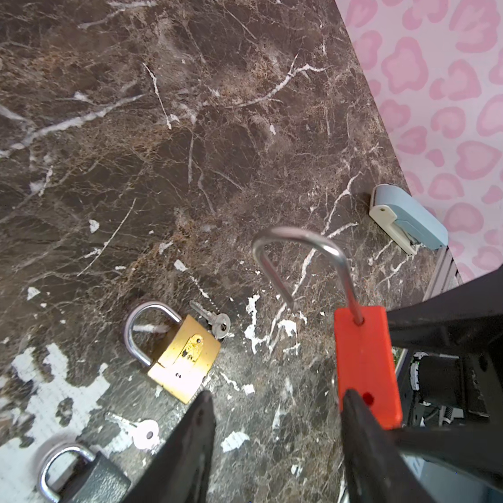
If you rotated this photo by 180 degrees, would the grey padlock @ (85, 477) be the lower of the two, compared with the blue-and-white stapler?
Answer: no
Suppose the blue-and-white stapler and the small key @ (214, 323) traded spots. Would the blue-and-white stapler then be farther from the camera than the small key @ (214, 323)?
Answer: no
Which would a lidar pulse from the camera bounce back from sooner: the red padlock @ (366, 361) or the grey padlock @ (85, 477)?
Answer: the red padlock
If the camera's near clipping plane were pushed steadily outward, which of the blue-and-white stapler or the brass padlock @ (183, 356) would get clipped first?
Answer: the brass padlock
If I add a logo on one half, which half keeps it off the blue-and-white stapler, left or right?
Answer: left
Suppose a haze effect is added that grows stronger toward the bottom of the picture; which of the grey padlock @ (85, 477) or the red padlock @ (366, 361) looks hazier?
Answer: the grey padlock
